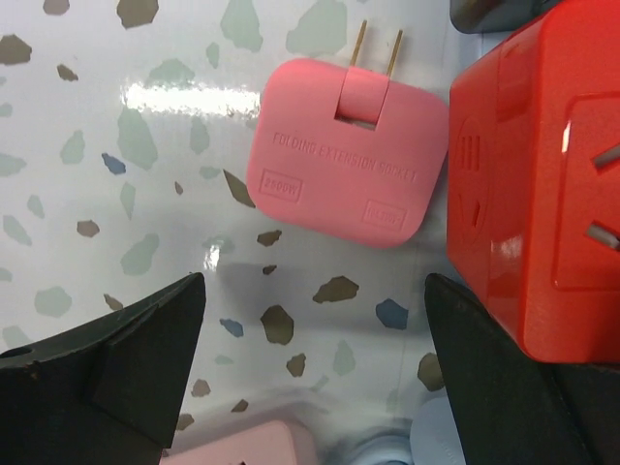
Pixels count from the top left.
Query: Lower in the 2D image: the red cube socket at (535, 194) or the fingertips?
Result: In the 2D image, the fingertips appear lower than the red cube socket at (535, 194).
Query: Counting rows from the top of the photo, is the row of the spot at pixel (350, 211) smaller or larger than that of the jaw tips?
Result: The row number is smaller for the spot at pixel (350, 211).
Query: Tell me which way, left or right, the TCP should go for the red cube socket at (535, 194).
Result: Pretty sure it's right.
